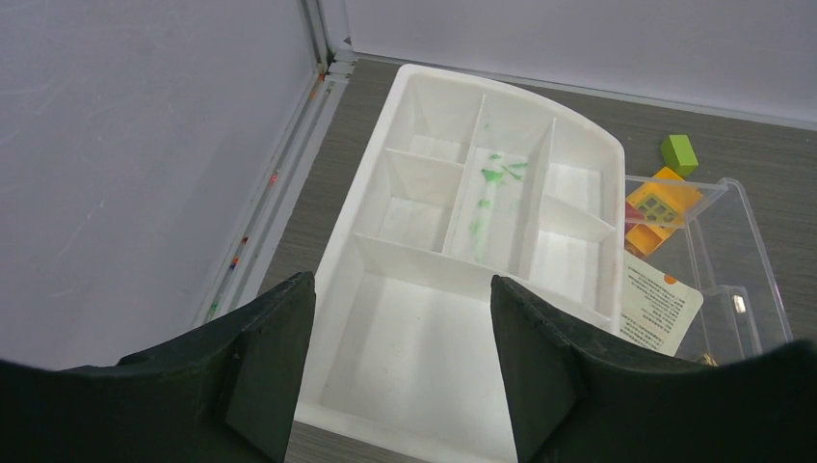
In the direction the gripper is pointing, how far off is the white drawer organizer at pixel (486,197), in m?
0.134 m
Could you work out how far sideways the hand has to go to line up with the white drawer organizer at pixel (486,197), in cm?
right 5.9 cm
